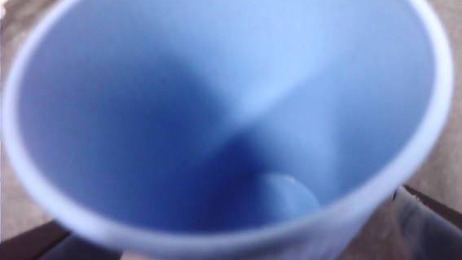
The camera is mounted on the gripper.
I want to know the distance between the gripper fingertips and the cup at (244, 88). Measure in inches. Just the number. 1.5
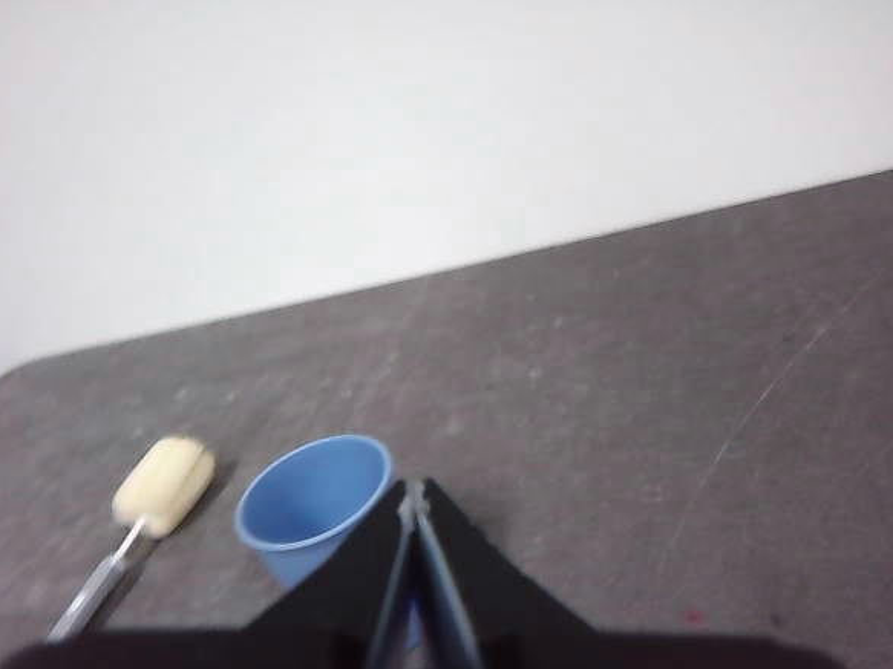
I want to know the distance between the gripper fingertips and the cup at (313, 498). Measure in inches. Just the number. 10.4
